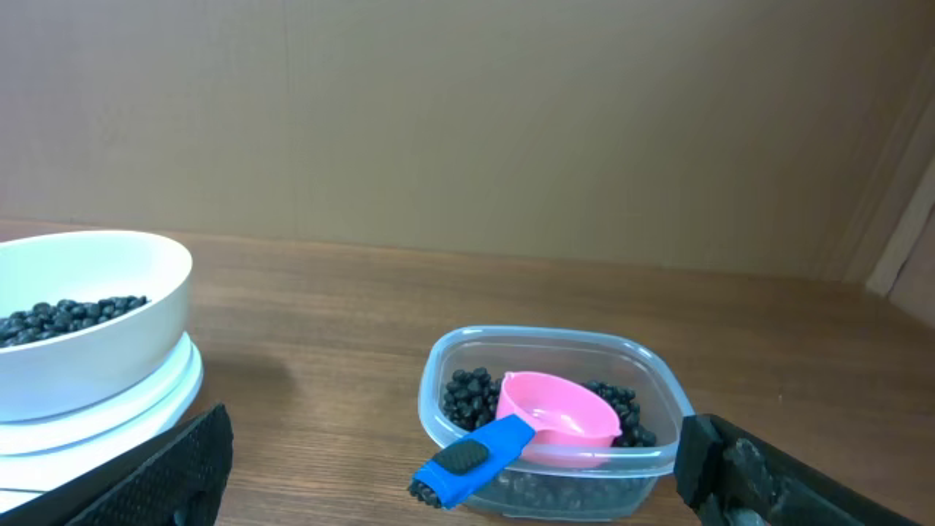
How far does the bowl near <63, 371> sit to either side of the jaws? Report lengths in mm. Digits only. Count right as positive. -222
Horizontal alignment with the pink scoop requires moving which way, left or right? right
